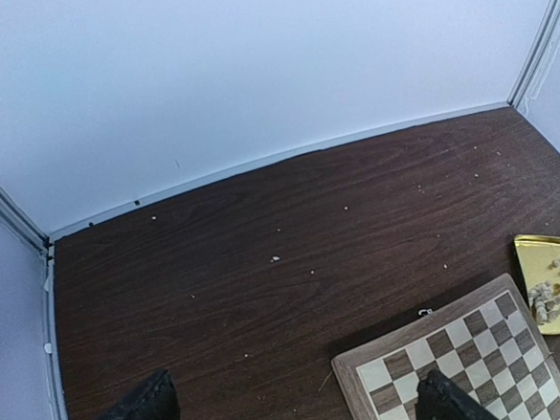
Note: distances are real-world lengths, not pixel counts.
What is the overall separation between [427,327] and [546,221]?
1.201ft

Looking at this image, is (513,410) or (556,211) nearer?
(513,410)

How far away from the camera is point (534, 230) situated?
45.7 cm

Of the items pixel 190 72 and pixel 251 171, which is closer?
pixel 190 72

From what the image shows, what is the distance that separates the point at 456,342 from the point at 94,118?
1.881 ft

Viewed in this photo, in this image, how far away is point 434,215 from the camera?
1.590 ft

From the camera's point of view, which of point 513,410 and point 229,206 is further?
point 229,206

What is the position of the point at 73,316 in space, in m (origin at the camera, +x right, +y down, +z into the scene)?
(-0.316, 0.156, 0.404)

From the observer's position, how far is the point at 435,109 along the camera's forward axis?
64.9 centimetres

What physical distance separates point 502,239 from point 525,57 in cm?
53.9

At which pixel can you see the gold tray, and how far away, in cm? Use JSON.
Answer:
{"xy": [530, 249], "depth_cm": 43.3}

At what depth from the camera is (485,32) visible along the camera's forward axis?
512 mm

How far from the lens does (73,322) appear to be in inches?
15.62

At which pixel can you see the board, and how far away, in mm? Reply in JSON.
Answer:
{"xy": [458, 359], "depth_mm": 323}

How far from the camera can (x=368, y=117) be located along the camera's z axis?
1.975 ft

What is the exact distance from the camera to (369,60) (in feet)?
1.64

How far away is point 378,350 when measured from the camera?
338 mm

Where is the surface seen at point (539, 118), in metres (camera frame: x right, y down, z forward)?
(0.712, -0.266, 0.668)

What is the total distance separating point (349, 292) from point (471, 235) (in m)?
0.23
